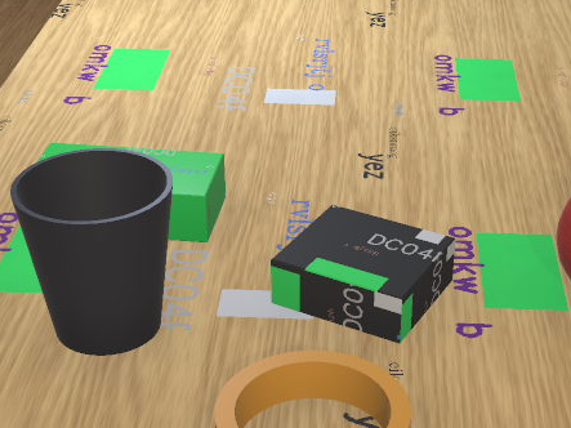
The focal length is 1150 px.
- What's the depth to the cup at (103, 257)? A rough figure will do.
- 59cm
- In terms of distance to the camera, which is greater: point (40, 190) or point (505, 154)?
- point (505, 154)
- What's the straight distance from the box at (362, 272) over to point (67, 329)? A rough figure will do.
- 17cm
- camera to the box at (362, 272) distance pls
A rough figure will do.
- 65cm
- From where this photo was taken, how far away is point (427, 373)? A rough figure will do.
- 62cm
- What depth does the camera see point (253, 393) at? A rough figure will do.
- 58cm
- Camera distance of point (409, 297)? A rough figure will do.
- 63cm
- How far are point (427, 373) and the cup at (103, 257) from each other? A rough figure will do.
- 18cm
